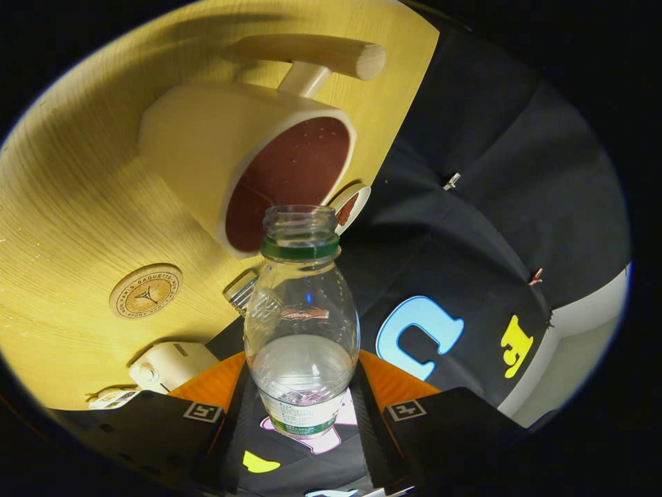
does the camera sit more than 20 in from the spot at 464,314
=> Yes.
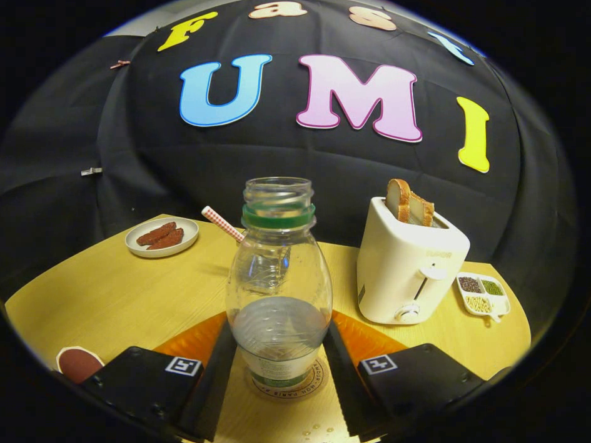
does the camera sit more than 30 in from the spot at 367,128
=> No.
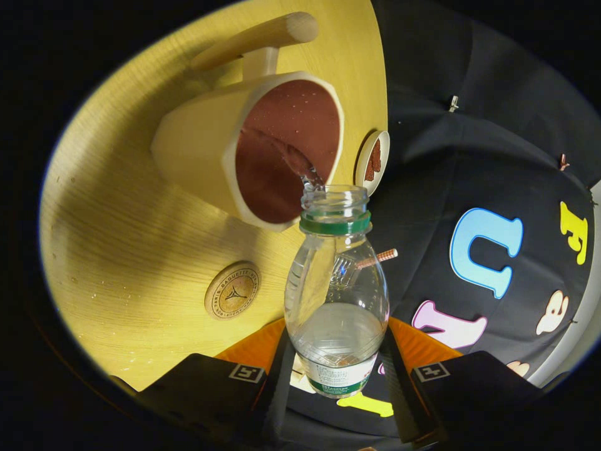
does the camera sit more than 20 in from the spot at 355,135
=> No.
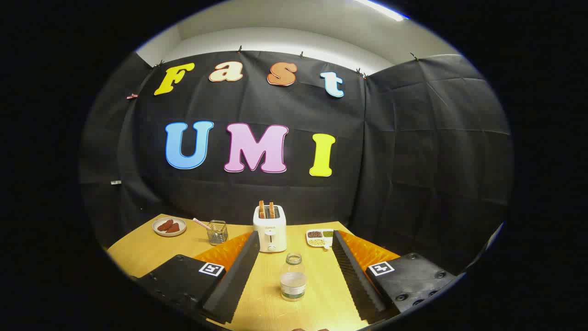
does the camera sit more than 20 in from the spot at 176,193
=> Yes.
